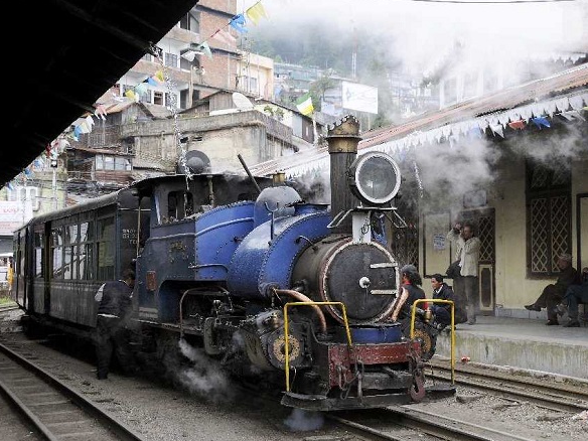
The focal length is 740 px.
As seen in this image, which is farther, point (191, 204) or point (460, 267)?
point (460, 267)

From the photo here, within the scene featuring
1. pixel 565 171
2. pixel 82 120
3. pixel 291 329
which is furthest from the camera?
pixel 82 120

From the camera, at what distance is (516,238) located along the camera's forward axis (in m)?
12.5

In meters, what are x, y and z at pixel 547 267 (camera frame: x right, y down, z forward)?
(4.05, 0.75, 11.87)

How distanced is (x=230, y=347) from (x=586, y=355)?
14.1ft

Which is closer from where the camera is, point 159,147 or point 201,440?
point 201,440

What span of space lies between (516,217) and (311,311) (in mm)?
7234

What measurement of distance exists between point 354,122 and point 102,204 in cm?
505

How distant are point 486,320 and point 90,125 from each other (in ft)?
29.4

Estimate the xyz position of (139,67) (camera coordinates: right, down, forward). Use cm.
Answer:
(-1063, -1049, 5070)

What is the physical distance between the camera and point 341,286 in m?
6.15

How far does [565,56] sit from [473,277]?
5521 millimetres

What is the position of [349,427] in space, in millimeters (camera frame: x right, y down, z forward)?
(481, 1780, 6361)

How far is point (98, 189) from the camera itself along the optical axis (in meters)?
36.5

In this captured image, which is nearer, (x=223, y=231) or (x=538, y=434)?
(x=538, y=434)

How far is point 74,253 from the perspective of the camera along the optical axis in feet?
38.8

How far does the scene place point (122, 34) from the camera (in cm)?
825

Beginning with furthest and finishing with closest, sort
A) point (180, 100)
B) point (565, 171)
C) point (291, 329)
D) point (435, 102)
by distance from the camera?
point (180, 100), point (435, 102), point (565, 171), point (291, 329)

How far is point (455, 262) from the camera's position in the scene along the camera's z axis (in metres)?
12.2

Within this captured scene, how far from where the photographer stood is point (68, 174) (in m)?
37.6

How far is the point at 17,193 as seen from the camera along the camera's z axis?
1486 inches

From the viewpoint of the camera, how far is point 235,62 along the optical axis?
5193 cm

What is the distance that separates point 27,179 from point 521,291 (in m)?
27.8
